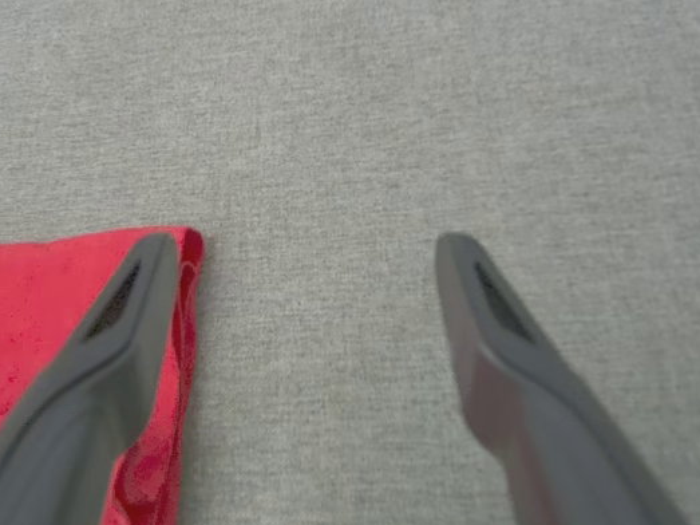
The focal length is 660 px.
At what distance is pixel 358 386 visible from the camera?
18.8 centimetres

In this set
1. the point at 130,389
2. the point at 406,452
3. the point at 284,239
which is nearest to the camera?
the point at 130,389

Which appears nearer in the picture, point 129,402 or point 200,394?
point 129,402

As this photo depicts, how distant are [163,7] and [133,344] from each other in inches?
8.50

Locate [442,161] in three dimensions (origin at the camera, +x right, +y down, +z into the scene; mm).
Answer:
(29, -33, 211)

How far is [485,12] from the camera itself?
234 mm

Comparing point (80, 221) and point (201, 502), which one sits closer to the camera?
point (201, 502)

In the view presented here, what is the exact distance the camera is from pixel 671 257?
0.192 meters

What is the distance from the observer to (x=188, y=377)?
7.52 inches

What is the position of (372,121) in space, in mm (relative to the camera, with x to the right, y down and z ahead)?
(8, -48, 220)

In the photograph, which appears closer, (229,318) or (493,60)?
(229,318)

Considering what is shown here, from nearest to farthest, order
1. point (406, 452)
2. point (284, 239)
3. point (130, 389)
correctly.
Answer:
1. point (130, 389)
2. point (406, 452)
3. point (284, 239)

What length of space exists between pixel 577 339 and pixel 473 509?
0.176 ft

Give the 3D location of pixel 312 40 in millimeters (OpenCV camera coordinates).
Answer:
(-14, -83, 238)

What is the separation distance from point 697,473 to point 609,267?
5.7 cm

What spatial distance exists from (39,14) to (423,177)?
0.189 meters

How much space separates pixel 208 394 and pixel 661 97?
169 millimetres

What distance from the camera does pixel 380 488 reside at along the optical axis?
17.9 centimetres

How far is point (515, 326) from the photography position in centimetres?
8.9

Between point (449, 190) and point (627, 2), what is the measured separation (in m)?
0.097

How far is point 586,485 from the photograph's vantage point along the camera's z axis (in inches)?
2.78

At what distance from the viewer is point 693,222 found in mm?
195

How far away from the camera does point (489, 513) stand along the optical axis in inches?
6.85
